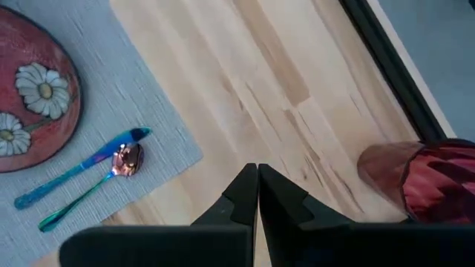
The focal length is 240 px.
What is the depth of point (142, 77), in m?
0.33
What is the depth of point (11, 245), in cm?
34.6
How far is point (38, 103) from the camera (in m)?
0.34
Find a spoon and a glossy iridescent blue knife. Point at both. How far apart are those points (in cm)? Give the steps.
Spoon: at (128, 159), depth ~ 32.8 cm
Glossy iridescent blue knife: at (132, 136), depth ~ 33.5 cm
Offset across the image ~ 3.3 cm
Depth offset = 33.5 - 32.8 = 0.7 cm
Distance = sqrt(offset across the image**2 + depth offset**2) = sqrt(3.3**2 + 0.7**2) = 3.4 cm
